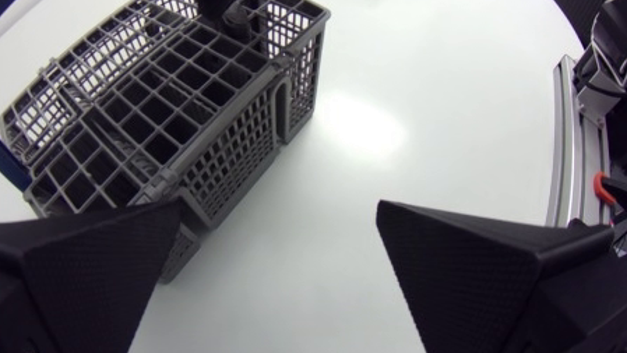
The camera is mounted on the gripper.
the spot at pixel 433,329 or the spot at pixel 134,119 farther away	spot at pixel 134,119
the spot at pixel 201,251 or the spot at pixel 123,329 farther away	spot at pixel 201,251
the spot at pixel 205,59 or the spot at pixel 306,77 farther away	spot at pixel 306,77
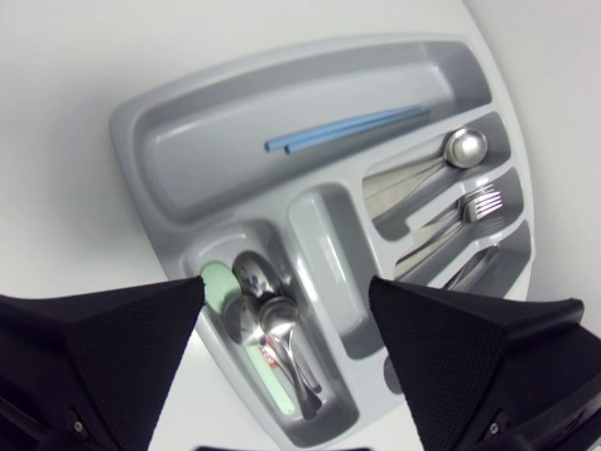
the spot at pixel 340,397 or the spot at pixel 207,212 farther away	spot at pixel 340,397
the spot at pixel 164,188 or the spot at pixel 523,128 farther away	spot at pixel 523,128
